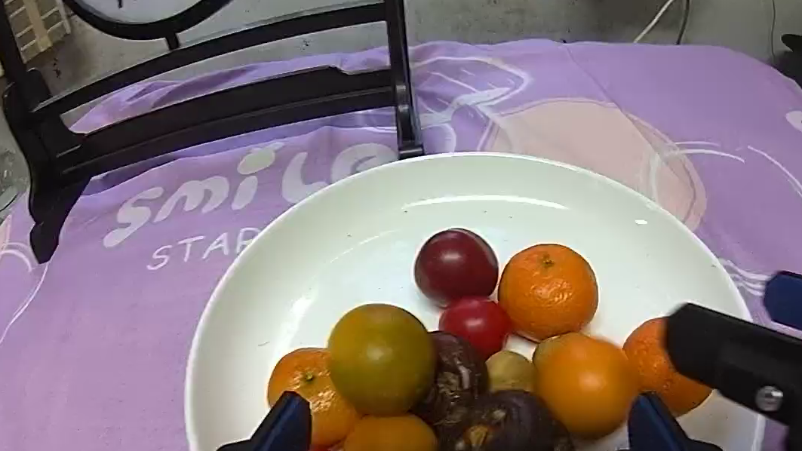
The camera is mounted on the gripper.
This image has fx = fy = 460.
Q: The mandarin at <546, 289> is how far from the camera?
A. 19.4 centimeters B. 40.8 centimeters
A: A
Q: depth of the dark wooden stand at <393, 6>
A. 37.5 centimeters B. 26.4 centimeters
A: B
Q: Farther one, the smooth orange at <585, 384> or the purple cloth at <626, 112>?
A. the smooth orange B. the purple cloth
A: B
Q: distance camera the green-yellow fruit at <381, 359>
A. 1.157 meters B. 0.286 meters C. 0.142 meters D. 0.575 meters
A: C
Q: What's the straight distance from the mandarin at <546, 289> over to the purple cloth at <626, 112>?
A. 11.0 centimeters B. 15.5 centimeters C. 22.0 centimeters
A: C
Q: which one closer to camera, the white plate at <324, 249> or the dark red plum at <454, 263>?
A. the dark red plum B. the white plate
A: A
